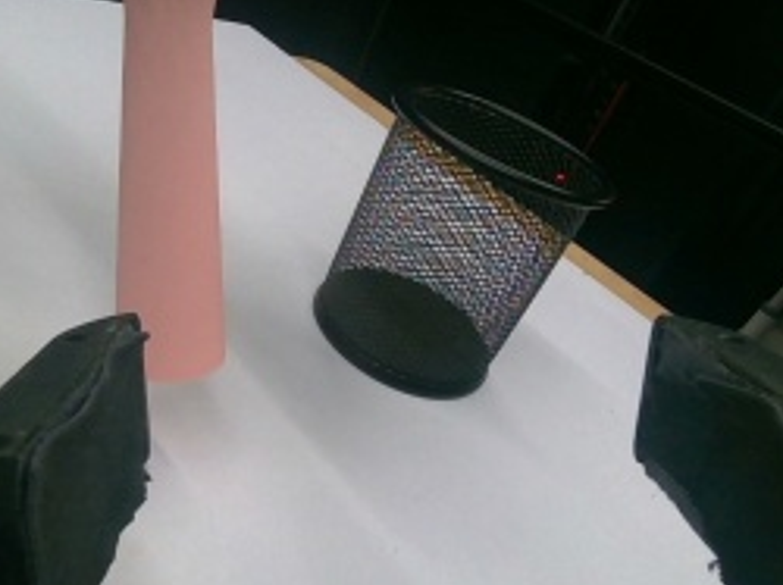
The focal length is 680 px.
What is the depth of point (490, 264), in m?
0.243
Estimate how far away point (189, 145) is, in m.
0.152
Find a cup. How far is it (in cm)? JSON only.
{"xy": [483, 192], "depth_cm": 22.7}
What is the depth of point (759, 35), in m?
1.308
